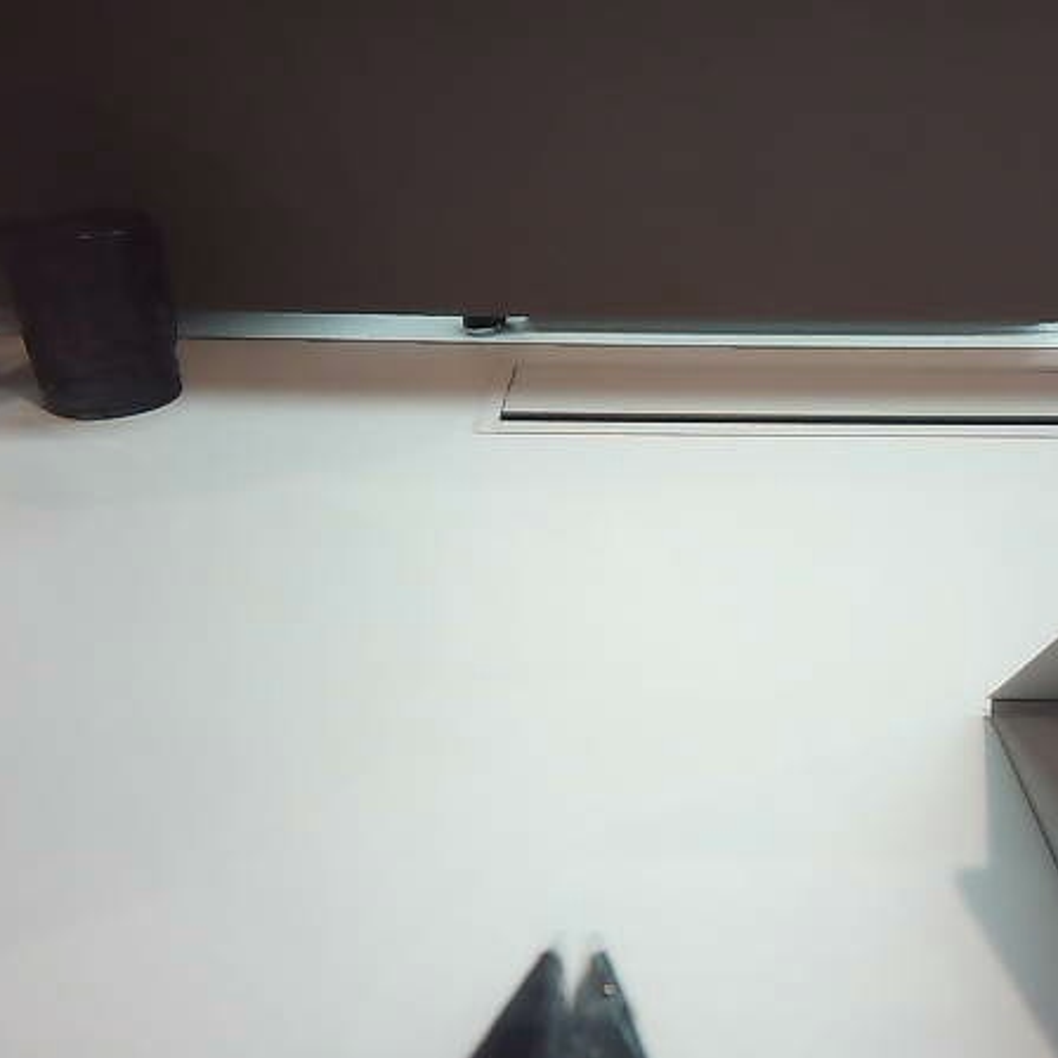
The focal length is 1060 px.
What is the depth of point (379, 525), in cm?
46.5
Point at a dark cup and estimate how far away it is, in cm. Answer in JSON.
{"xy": [86, 272], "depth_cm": 52.3}
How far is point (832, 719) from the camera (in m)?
0.357
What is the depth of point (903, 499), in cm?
50.3
